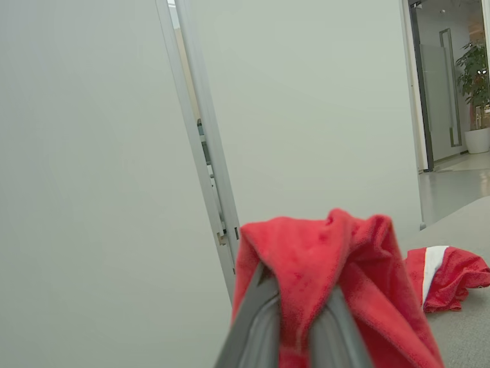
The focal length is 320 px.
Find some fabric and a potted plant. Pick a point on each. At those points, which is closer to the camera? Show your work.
Fabric: at (447, 271), depth ≈ 52.4 cm
Potted plant: at (473, 79), depth ≈ 437.2 cm
Comparison: 52.4 < 437.2
Closer to the camera: fabric
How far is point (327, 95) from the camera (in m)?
1.060
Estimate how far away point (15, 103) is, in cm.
56.6
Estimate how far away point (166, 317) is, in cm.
76.4
